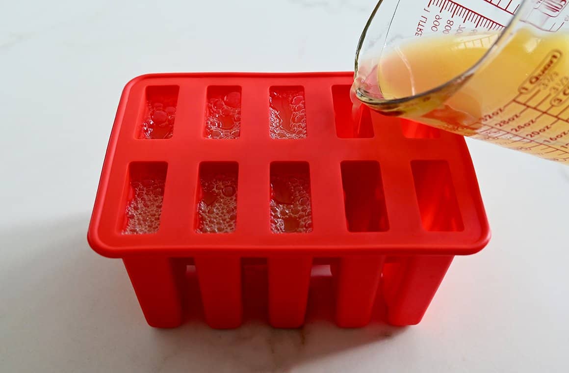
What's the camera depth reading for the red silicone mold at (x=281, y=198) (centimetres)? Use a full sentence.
In this image, the depth of the red silicone mold at (x=281, y=198) is roughly 49.0 centimeters.
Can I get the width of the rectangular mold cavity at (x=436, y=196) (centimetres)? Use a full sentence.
For the rectangular mold cavity at (x=436, y=196), the width is 2.3 centimeters.
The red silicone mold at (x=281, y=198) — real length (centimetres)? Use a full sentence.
The span of the red silicone mold at (x=281, y=198) along its longest direction is 22.5 centimeters.
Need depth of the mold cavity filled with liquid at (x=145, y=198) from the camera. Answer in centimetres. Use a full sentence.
Measured from the camera, the mold cavity filled with liquid at (x=145, y=198) is 48.7 centimeters away.
